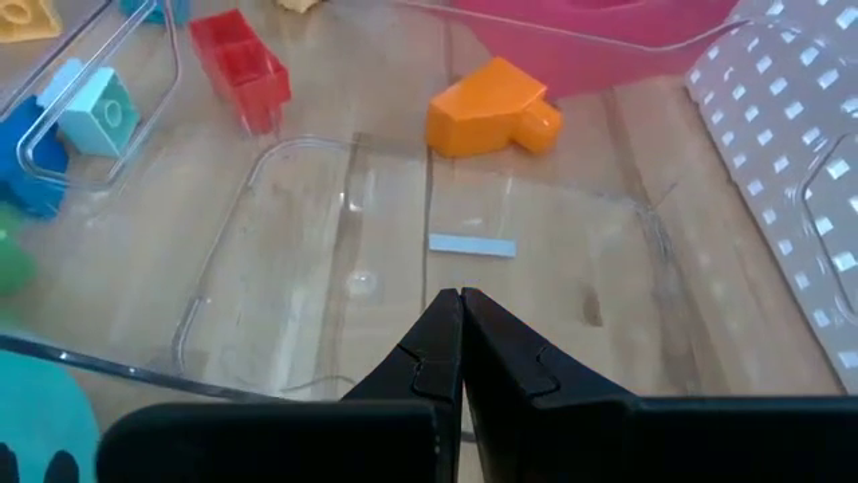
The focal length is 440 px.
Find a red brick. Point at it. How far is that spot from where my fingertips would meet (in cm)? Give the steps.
Where the fingertips would meet: at (468, 315), depth ≈ 10.9 cm
Red brick: at (241, 61), depth ≈ 22.4 cm
Forward = object depth - fingertip depth = 22.4 - 10.9 = 11.5 cm
Right of the fingertips ≈ -10.5 cm
Down from the fingertips ≈ -11.1 cm
Total distance = √(forward² + right² + down²) = √(11.5² + (-10.5)² + (-11.1)²) = 19.1 cm
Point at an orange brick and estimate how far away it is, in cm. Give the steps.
Location: (489, 109)
Edge pixels: (428, 109), (550, 103)
Size in the image = √((550 - 428)² + (109 - 103)²) = 122 px
Actual size ≈ 7.1 cm
Distance = focal length · actual size / size in the image = 440 · 7.1 / 122 = 25.6 cm
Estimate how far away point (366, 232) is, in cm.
22.1
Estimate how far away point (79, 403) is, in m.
0.146
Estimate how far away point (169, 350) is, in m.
0.179
